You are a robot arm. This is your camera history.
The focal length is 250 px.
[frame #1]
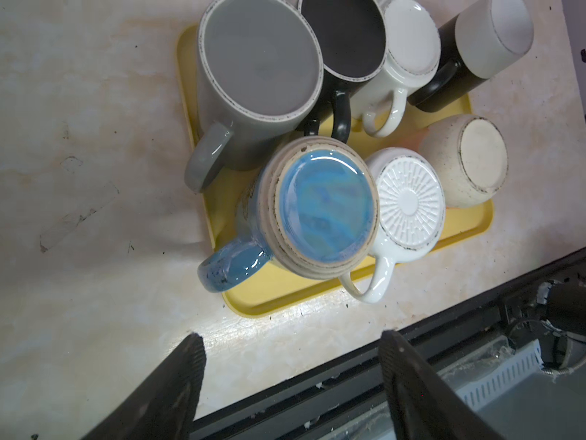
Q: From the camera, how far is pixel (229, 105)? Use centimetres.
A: 13.3 cm
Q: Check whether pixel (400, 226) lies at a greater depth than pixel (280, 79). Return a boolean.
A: true
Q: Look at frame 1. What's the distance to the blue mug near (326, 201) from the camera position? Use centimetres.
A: 15.1 cm
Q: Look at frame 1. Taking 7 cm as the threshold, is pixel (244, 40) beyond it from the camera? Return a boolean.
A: true
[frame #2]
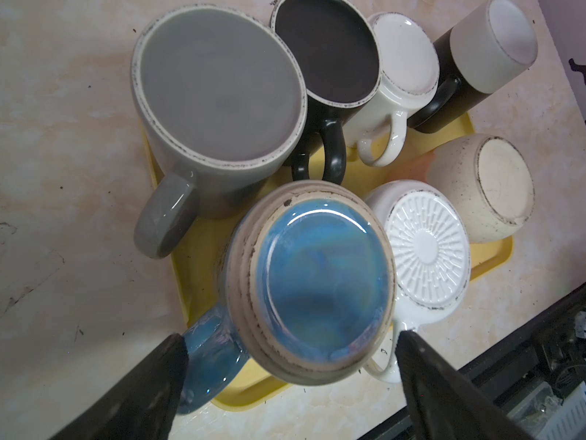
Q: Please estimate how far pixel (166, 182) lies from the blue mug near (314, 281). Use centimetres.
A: 8.2 cm
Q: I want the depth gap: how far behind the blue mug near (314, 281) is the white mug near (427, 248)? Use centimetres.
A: 6.0 cm
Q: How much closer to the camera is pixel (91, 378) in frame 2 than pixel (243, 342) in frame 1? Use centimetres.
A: 7.7 cm
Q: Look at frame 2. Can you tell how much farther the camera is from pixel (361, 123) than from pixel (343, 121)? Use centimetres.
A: 6.2 cm
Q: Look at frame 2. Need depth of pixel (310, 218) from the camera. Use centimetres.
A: 10.9 cm
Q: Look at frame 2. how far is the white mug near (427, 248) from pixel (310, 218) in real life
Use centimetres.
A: 10.2 cm
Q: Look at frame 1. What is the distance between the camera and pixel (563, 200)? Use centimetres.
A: 43.8 cm
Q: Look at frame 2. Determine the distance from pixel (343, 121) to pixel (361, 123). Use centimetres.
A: 7.2 cm
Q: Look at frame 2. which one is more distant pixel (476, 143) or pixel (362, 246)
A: pixel (476, 143)
